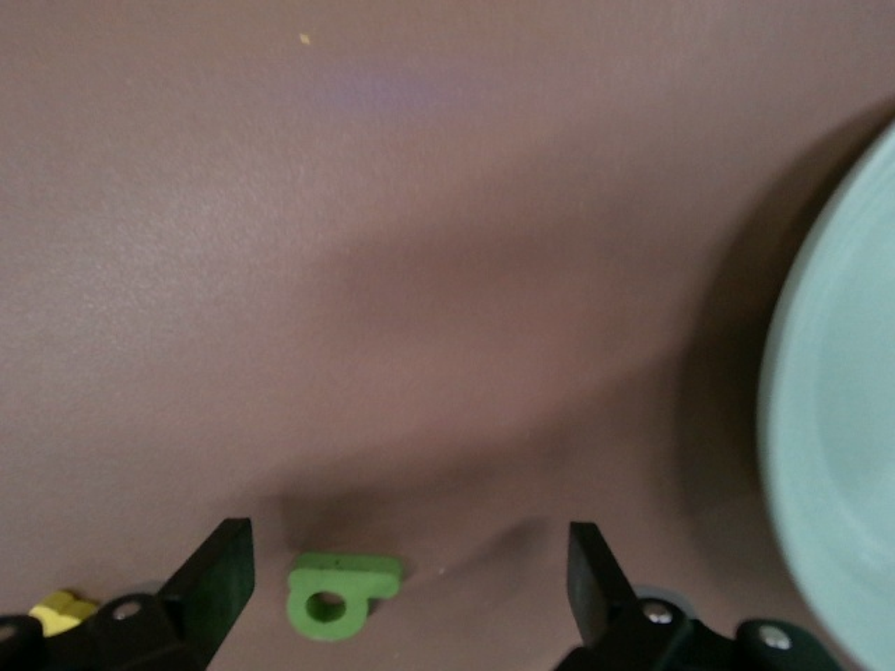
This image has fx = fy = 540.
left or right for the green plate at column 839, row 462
The green plate at column 839, row 462? right.
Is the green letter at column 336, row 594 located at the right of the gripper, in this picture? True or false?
false
